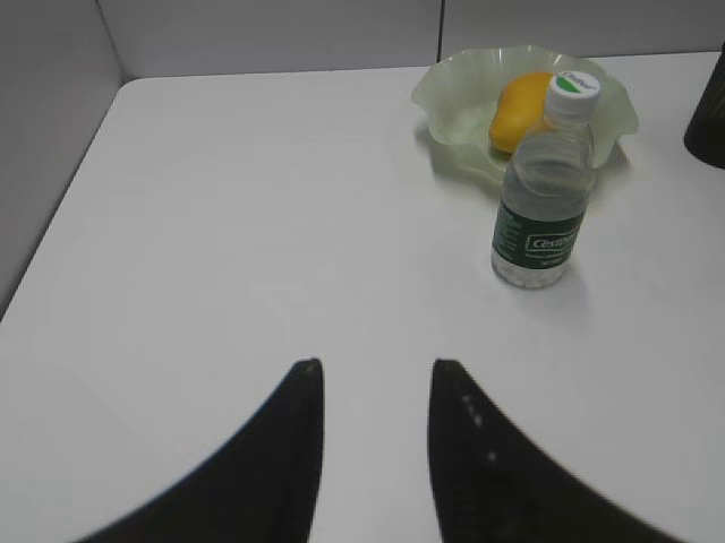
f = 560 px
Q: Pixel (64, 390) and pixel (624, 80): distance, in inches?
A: about 26.0 in
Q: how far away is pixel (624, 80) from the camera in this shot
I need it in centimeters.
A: about 66.6 cm
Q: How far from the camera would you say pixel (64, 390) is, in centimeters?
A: about 40.2 cm
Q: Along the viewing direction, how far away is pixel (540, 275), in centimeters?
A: about 43.8 cm
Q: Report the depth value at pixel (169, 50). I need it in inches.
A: about 27.0 in
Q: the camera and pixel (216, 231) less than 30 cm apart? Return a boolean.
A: false
